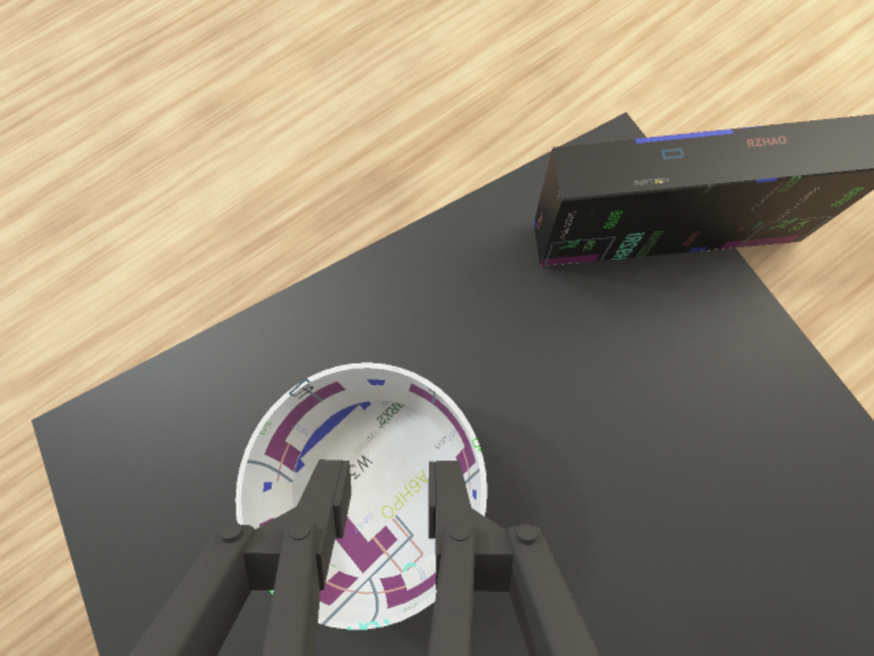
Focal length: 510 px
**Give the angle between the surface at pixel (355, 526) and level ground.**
0°

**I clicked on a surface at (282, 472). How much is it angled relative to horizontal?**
63°

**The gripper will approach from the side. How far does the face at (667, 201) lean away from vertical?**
0°

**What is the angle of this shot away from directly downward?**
17°

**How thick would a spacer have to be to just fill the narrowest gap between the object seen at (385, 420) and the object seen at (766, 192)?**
9 centimeters

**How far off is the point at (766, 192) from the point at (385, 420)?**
20 centimeters

